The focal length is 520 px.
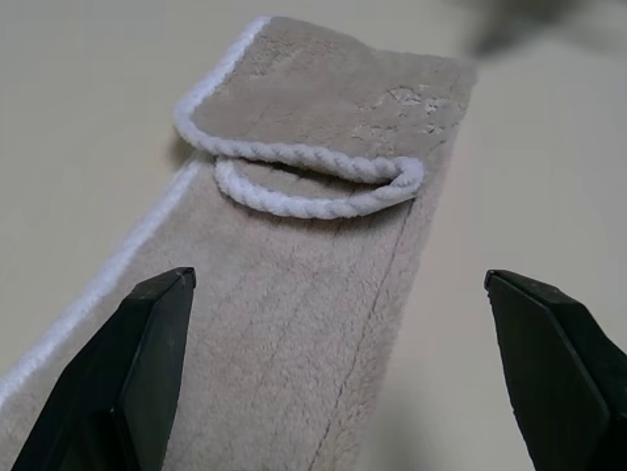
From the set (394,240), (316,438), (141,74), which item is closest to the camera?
(316,438)

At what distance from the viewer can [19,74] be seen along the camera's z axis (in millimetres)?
351

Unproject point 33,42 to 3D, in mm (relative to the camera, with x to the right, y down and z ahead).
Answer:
(-214, -147, 381)

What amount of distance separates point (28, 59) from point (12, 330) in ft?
0.789

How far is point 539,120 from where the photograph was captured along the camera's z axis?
1.001 ft

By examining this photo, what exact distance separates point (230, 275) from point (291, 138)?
2.98 inches

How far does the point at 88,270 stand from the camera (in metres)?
0.232

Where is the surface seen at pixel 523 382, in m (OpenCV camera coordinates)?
(0.041, 0.028, 0.101)

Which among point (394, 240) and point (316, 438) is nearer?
point (316, 438)

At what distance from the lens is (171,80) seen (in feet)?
1.117

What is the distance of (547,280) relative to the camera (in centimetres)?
22.6

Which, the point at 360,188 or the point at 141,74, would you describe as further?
the point at 141,74

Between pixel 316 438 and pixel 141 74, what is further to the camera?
pixel 141 74

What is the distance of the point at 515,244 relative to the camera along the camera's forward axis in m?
0.241

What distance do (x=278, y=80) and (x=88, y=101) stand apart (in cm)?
13.0

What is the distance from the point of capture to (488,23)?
388 millimetres

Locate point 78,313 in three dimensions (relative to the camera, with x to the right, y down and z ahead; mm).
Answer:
(-100, 33, 215)

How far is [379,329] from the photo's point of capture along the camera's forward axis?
208 mm

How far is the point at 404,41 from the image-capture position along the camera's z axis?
37.1cm

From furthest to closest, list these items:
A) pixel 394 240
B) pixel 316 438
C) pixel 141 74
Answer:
pixel 141 74
pixel 394 240
pixel 316 438

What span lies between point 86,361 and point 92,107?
0.280 metres

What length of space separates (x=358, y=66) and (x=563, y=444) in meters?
0.256

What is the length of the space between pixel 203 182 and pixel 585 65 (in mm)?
266
